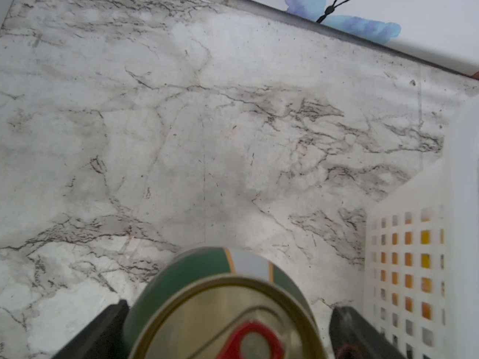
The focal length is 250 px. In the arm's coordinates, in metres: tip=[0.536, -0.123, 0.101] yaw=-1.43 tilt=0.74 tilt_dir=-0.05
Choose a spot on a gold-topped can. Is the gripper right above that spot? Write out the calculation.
Gold-topped can: pixel (217, 349)
Spot straight below the gripper: (229, 317)
Error right in the picture ≈ -0.009 m
Error up in the picture ≈ 0.001 m
Picture right, in the arm's axes = (cos(yaw), sin(yaw)) = (cos(-1.43), sin(-1.43)) = (0.140, -0.990)
Picture up, in the arm's axes = (-sin(yaw), cos(yaw)) = (0.990, 0.140)
Move = error right · picture right + error up · picture up = -0.009 · (0.140, -0.990) + 0.001 · (0.990, 0.140) = (0.000, 0.009) m
New position = tip + move = (0.536, -0.123) + (0.000, 0.009) = (0.536, -0.114) m
Distance to move = √(0.000² + 0.009²) = 0.009 m
Lined up (within 0.02 m)? 0.009 < 0.02, so yes
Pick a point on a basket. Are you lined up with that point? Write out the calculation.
Basket: pixel (465, 220)
Spot straight below the gripper: (229, 317)
Error right in the picture ≈ 0.081 m
Error up in the picture ≈ 0.033 m
Picture right, in the arm's axes = (cos(yaw), sin(yaw)) = (cos(-1.43), sin(-1.43)) = (0.140, -0.990)
Picture up, in the arm's axes = (-sin(yaw), cos(yaw)) = (0.990, 0.140)
Move = error right · picture right + error up · picture up = 0.081 · (0.140, -0.990) + 0.033 · (0.990, 0.140) = (0.044, -0.076) m
New position = tip + move = (0.536, -0.123) + (0.044, -0.076) = (0.580, -0.199) m
Distance to move = √(0.044² + (-0.076)²) = 0.088 m
Lined up (within 0.02 m)? 0.088 ≥ 0.02, so no
